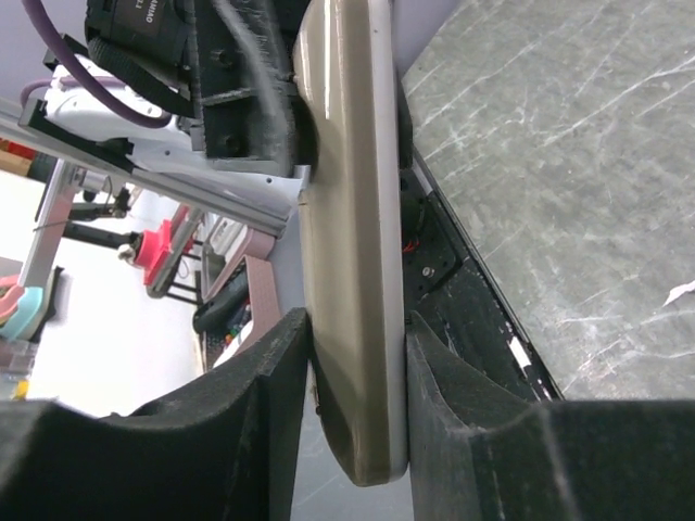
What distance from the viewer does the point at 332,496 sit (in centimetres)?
54.8

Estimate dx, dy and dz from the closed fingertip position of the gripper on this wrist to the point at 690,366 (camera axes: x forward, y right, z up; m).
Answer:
(0.151, 0.227, -0.053)

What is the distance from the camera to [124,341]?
2768mm

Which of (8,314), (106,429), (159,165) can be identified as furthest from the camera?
(8,314)

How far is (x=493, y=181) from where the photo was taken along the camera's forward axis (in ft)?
1.616

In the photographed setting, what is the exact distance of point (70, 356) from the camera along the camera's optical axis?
2585 mm

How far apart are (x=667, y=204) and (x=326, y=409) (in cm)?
33.7

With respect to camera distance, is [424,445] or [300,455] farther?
[300,455]

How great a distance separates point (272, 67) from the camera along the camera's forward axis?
0.126 meters

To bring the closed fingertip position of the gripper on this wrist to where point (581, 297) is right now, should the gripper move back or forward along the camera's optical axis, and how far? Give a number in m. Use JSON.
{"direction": "forward", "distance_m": 0.227}

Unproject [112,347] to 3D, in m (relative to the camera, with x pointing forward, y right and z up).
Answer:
(2.716, -1.319, -0.492)

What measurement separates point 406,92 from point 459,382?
2.165ft

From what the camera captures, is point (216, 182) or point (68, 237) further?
point (68, 237)

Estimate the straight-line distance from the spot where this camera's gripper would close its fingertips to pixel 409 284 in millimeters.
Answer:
399

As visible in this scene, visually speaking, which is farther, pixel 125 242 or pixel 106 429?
pixel 125 242

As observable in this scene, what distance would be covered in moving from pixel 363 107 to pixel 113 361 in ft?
9.651

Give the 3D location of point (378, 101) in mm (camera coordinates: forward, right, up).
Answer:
(112, 8, 38)

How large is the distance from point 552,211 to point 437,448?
404mm

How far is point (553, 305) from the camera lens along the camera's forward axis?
39.6 centimetres

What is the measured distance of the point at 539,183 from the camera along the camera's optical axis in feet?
1.457

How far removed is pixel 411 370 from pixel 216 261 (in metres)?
0.963

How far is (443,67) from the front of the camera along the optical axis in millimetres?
628

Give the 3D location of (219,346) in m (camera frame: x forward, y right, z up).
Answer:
(0.888, -0.235, -0.160)

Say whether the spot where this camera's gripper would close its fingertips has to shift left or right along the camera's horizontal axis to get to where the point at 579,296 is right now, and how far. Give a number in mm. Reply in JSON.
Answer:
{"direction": "right", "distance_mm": 189}

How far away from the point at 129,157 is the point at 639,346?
0.516 m

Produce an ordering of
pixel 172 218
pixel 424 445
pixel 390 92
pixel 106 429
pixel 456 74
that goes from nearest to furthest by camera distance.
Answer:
pixel 106 429 → pixel 424 445 → pixel 390 92 → pixel 456 74 → pixel 172 218

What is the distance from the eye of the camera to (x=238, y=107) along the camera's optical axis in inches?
6.90
